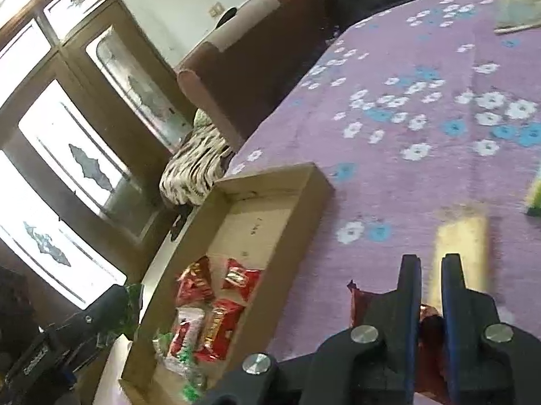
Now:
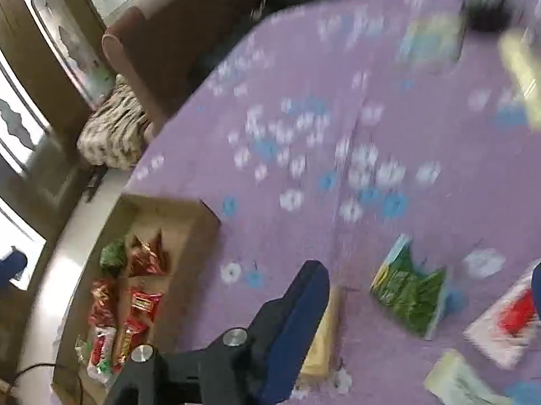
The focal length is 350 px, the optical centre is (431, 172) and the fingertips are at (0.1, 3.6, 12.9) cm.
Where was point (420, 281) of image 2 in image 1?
out of view
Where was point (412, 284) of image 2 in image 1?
out of view
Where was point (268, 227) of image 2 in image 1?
[391, 180]
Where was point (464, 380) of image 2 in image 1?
out of view
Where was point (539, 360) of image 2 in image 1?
out of view
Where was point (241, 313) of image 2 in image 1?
[365, 273]
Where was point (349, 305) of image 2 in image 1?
[501, 236]
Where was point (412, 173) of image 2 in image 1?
out of view
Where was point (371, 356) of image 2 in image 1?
[536, 284]
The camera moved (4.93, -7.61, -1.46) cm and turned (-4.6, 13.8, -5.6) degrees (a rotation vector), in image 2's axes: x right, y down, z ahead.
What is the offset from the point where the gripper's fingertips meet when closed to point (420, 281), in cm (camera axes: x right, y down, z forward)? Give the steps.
Match in image 1: out of view, so can't triangulate
Depth: about 22.0 cm
Right of the camera: about -0.7 cm
Down from the camera: about 7.1 cm
From the fingertips = (right, down, depth) - fingertips = (-0.7, 7.1, 22.0) - (0.1, 3.6, 12.9) = (-0.8, 3.5, 9.1) cm
Between the fingers? no
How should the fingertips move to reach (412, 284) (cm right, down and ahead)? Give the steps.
Match in image 1: out of view, so can't triangulate
Depth: about 21.7 cm
Right of the camera: about -1.2 cm
Down from the camera: about 7.2 cm
From the fingertips = (right, down, depth) - fingertips = (-1.2, 7.2, 21.7) - (0.1, 3.6, 12.9) = (-1.3, 3.6, 8.8) cm
Between the fingers? no
